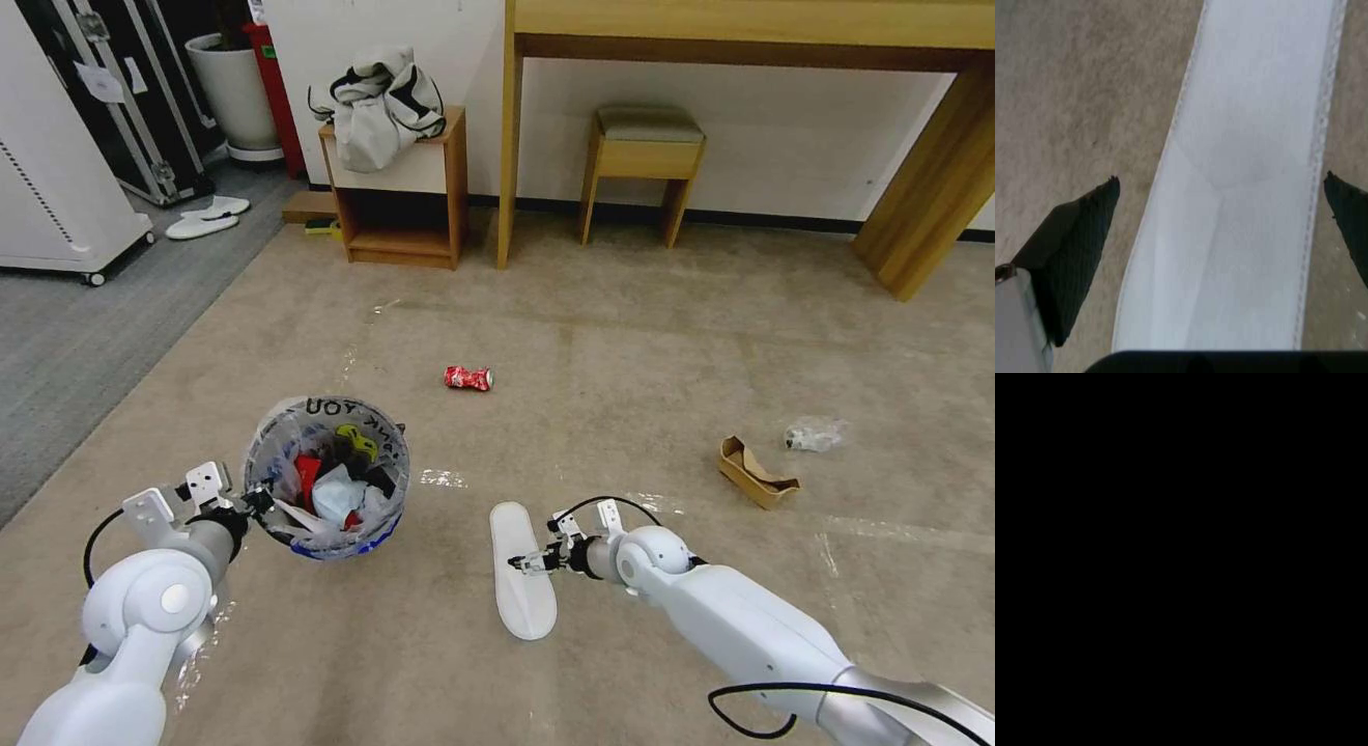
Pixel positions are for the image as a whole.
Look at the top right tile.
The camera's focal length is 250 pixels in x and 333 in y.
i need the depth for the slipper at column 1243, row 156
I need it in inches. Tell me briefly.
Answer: Around 5.5 inches.
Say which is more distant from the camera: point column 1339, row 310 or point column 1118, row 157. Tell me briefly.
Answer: Point column 1118, row 157 is deeper.
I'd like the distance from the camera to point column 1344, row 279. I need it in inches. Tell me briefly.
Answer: About 4.6 inches from the camera.
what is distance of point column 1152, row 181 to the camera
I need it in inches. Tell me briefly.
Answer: It's 6.8 inches away.
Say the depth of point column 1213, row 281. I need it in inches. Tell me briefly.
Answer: The depth is 5.5 inches.
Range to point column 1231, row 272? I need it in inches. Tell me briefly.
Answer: Looks like 5.4 inches.
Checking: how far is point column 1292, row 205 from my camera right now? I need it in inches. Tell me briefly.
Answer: Point column 1292, row 205 sits about 5.1 inches away.
